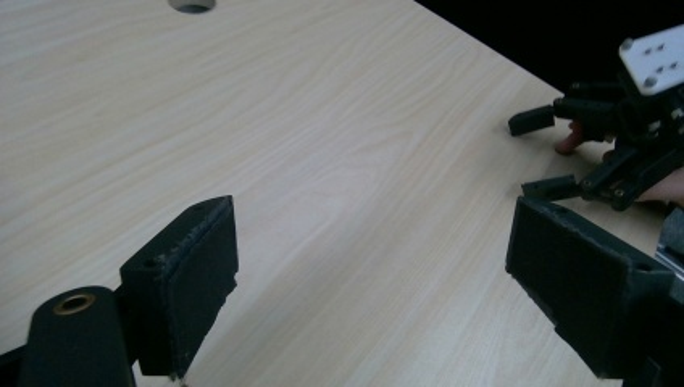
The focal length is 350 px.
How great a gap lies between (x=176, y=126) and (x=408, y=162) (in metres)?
0.201

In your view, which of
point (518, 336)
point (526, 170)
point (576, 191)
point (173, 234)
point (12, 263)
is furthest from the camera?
point (526, 170)

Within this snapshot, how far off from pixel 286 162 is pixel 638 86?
26.7cm

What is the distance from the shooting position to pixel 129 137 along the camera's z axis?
0.895 ft

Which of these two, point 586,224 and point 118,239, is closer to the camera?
point 586,224

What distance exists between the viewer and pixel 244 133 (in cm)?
29.7

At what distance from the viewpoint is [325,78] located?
1.171ft

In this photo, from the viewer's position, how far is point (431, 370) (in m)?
0.222

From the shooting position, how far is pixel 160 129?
28.3 centimetres

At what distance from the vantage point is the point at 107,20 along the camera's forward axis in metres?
0.343

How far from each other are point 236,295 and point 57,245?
0.384ft

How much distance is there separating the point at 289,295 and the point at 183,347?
16.7 centimetres

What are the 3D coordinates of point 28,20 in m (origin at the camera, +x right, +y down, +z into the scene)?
(-0.291, -0.161, 0.323)

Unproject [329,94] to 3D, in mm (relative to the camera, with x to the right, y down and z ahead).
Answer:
(-12, -98, 345)

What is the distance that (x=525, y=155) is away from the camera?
0.352 meters

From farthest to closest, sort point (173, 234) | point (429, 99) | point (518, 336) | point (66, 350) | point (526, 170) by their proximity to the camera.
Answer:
point (429, 99) → point (526, 170) → point (518, 336) → point (173, 234) → point (66, 350)

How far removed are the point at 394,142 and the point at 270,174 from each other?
120 millimetres

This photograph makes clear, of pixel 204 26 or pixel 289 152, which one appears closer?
pixel 289 152

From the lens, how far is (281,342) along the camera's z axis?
21.4cm

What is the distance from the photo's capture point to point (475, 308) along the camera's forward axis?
0.823 feet

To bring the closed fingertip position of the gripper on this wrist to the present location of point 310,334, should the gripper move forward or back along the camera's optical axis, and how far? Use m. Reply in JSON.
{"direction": "forward", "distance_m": 0.106}

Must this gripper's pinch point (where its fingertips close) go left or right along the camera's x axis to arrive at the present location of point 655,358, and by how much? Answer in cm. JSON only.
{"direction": "right", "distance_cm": 4.7}

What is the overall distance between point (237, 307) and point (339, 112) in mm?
198

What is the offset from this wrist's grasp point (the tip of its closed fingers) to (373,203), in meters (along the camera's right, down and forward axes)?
(0.016, 0.001, 0.170)

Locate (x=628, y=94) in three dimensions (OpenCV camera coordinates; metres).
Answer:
(0.229, -0.080, 0.278)

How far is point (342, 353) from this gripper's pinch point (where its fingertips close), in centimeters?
14.0

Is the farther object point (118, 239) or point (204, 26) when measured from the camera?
point (204, 26)
